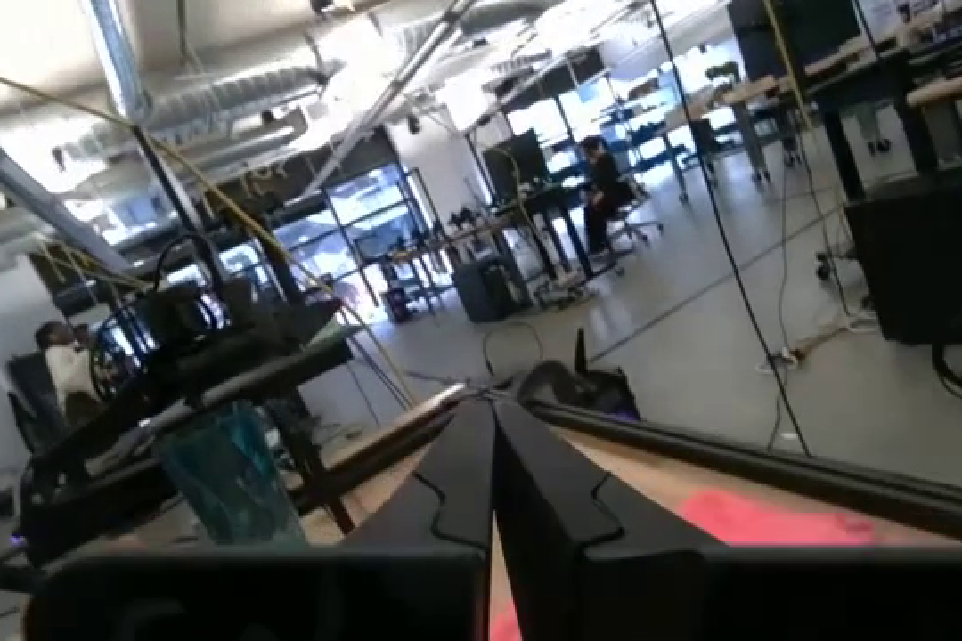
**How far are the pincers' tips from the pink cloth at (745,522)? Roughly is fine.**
It measures 38 centimeters.

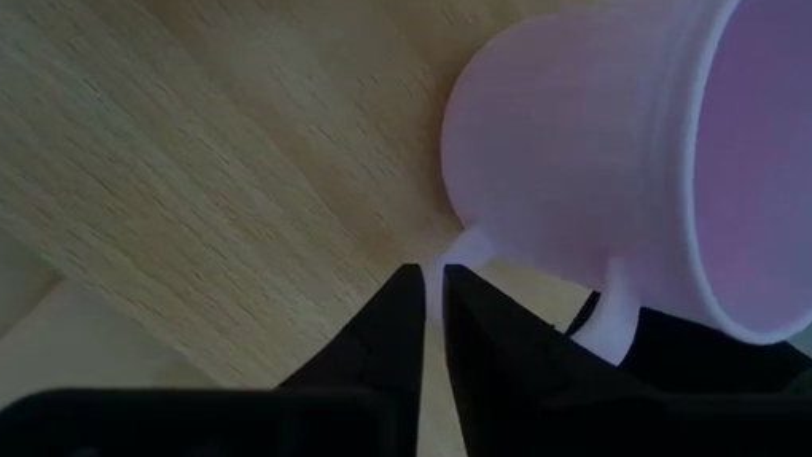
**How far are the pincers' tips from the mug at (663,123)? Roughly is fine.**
It measures 6 centimeters.

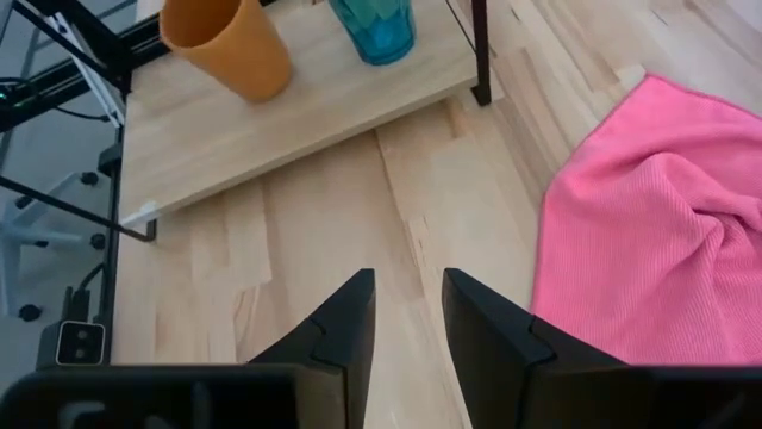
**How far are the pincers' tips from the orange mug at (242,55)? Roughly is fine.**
It measures 31 centimeters.

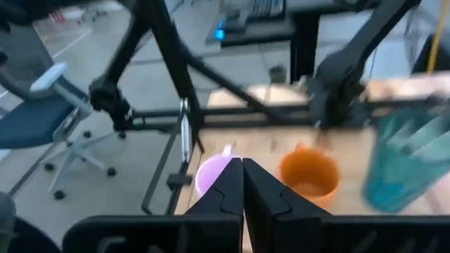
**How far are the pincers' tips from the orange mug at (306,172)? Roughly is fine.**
It measures 30 centimeters.

